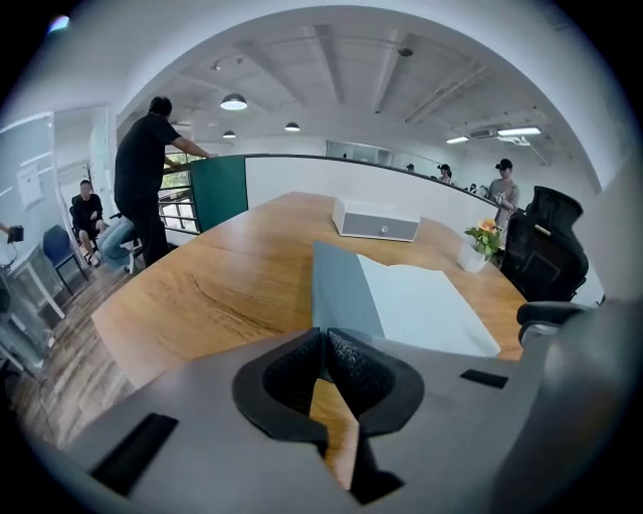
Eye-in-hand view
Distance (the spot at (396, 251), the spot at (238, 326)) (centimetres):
39.0
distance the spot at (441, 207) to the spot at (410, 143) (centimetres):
532.7
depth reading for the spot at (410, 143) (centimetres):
405.3
